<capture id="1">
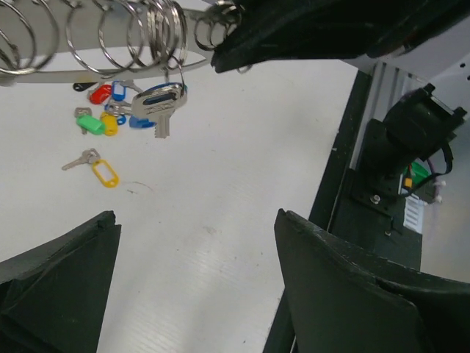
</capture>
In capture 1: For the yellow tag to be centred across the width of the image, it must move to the right.
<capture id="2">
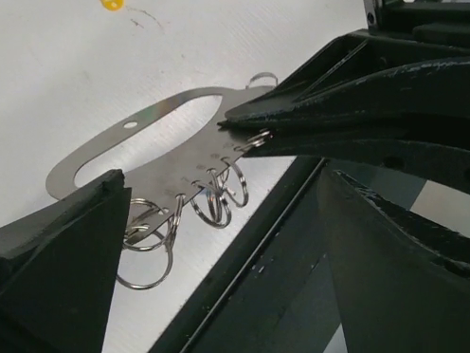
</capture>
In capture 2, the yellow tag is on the left.
